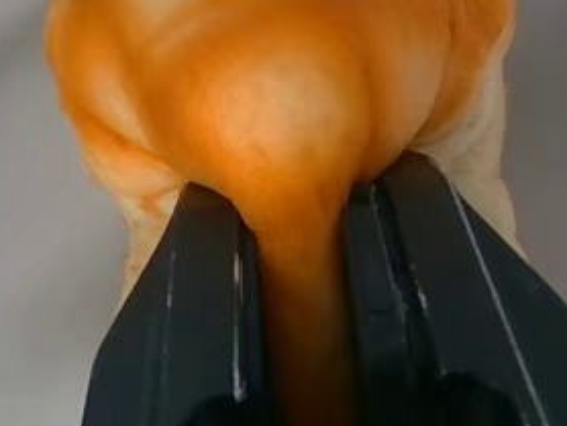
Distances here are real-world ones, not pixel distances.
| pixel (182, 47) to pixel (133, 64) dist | 0.6 centimetres |
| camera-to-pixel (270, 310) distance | 7.4 centimetres |
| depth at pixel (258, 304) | 7.0 centimetres |
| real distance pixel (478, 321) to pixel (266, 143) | 2.3 centimetres |
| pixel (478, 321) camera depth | 6.6 centimetres |
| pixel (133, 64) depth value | 7.7 centimetres |
